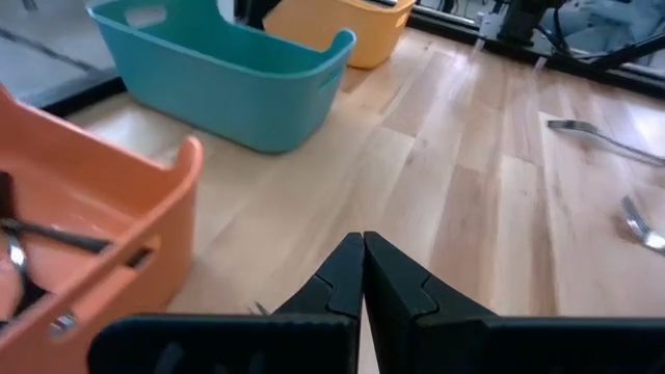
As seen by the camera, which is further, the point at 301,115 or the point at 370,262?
the point at 301,115

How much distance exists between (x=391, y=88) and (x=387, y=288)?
15.08 inches

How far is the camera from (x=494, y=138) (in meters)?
0.366

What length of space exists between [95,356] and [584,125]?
1.700 feet

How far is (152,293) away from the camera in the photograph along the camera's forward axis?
164mm

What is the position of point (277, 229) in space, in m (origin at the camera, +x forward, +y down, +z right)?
(0.228, 0.026, -0.038)

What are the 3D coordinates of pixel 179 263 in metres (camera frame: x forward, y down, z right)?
(0.174, 0.038, -0.081)

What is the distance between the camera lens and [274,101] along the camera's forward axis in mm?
240

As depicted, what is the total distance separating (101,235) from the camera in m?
0.199

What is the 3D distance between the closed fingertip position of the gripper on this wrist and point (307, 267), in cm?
10.8

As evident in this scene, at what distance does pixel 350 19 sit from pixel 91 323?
0.393 metres

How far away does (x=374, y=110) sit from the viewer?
1.217 ft

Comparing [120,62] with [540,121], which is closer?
[120,62]

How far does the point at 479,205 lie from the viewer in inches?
11.03

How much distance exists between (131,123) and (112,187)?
4.15 inches

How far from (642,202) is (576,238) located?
4.71 inches

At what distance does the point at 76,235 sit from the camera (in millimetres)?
193

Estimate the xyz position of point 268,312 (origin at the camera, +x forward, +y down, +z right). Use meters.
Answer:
(0.185, 0.067, -0.036)

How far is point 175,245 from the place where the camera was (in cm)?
16.0

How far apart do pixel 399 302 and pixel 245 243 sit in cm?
16.6

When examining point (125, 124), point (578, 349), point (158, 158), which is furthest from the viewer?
point (125, 124)

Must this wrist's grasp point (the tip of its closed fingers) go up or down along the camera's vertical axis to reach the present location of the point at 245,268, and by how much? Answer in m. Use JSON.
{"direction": "down", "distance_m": 0.028}

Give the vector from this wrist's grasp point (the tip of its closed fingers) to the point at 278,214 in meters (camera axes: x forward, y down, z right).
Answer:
(0.128, -0.002, -0.049)

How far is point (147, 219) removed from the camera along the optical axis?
5.23 inches

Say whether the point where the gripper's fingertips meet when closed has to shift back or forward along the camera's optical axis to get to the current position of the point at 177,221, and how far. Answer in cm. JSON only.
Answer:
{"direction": "forward", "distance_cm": 3.9}

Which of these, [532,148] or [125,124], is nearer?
[125,124]

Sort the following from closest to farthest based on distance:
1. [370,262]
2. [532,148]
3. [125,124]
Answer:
1. [370,262]
2. [125,124]
3. [532,148]
